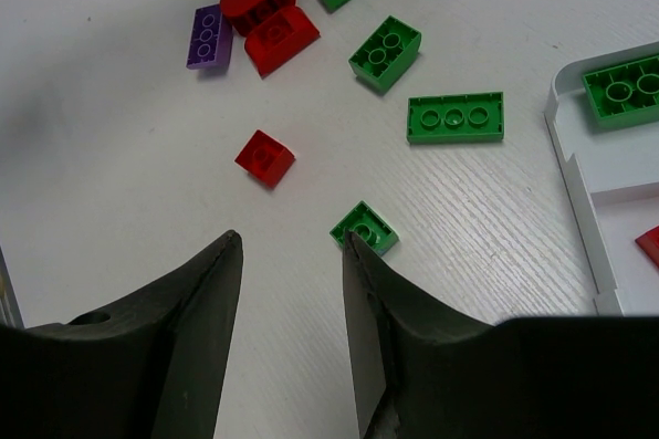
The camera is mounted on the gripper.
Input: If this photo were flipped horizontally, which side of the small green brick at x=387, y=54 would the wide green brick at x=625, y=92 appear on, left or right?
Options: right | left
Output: left
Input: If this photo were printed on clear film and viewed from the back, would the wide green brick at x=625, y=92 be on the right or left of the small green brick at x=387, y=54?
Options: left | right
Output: left
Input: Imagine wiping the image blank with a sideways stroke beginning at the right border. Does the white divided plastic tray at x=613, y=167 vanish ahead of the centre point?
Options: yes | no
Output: yes
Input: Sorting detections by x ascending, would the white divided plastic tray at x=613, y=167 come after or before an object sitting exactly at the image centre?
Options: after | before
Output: after
